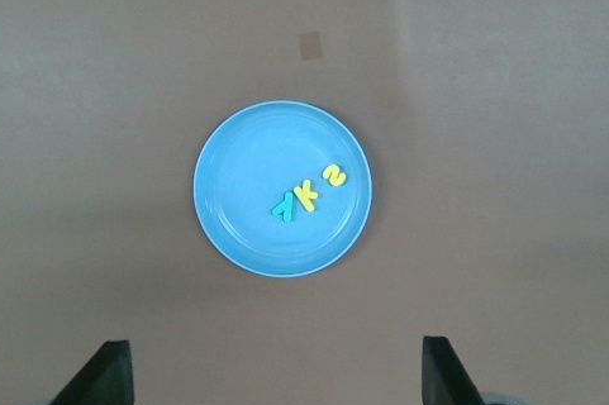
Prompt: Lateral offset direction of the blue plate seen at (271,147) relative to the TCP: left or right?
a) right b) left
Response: b

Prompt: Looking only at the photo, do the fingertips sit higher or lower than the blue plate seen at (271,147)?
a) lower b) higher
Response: a

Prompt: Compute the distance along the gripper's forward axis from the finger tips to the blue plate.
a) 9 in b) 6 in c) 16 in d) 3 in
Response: c

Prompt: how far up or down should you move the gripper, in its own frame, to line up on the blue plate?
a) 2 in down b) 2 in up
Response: b

